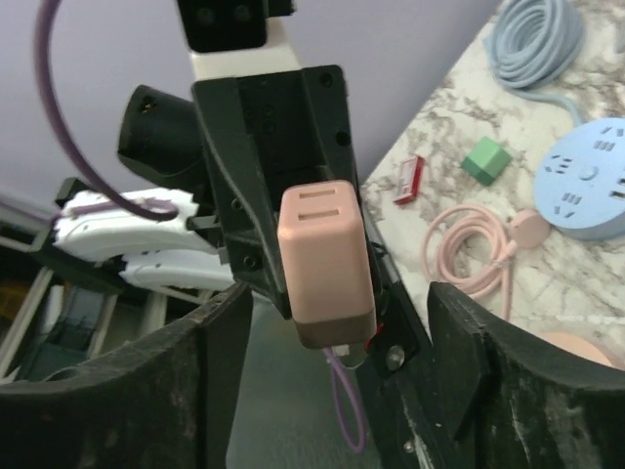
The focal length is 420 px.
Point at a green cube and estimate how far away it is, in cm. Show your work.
Pixel: (487, 158)
Endpoints: (473, 177), (499, 146)
Span in the image = sqrt((499 - 473)^2 + (177 - 146)^2) = 40 px
Actual span: about 4.5 cm
Distance = focal length * actual span / span in the image = 420 * 4.5 / 40 = 47.2 cm
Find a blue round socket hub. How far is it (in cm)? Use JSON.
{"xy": [597, 185], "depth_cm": 36.1}
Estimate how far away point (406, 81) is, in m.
0.701
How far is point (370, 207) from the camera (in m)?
0.702
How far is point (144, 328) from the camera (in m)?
2.633
